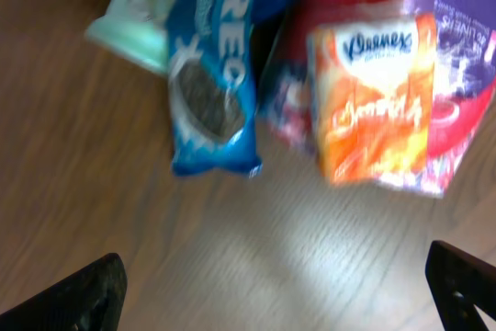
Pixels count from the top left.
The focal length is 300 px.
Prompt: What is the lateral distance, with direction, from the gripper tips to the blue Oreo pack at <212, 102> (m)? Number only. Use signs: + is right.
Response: -0.031

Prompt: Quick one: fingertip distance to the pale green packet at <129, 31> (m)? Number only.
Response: 0.151

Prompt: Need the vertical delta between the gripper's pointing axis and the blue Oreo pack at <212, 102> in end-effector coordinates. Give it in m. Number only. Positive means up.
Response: 0.034

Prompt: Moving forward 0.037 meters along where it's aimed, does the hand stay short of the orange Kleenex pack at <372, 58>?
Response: yes

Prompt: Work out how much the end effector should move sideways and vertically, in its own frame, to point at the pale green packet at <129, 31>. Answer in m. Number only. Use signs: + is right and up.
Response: (-0.079, 0.070)

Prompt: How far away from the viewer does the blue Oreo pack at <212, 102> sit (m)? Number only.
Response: 0.164

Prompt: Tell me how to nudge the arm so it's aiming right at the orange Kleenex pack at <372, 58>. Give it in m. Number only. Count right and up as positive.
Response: (0.044, 0.060)

